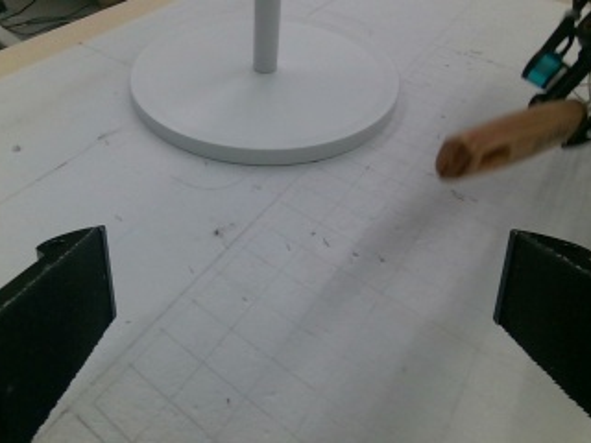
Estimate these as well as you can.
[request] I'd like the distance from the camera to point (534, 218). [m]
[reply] It's roughly 0.246 metres from the lens.
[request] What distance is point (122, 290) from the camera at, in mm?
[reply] It's about 190 millimetres away.
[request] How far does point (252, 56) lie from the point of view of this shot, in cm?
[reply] That's 33.0 centimetres.
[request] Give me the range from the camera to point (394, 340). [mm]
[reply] Looks like 187 millimetres.
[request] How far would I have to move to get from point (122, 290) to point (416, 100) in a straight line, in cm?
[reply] About 25.7 centimetres apart.
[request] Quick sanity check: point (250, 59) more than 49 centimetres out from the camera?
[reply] no
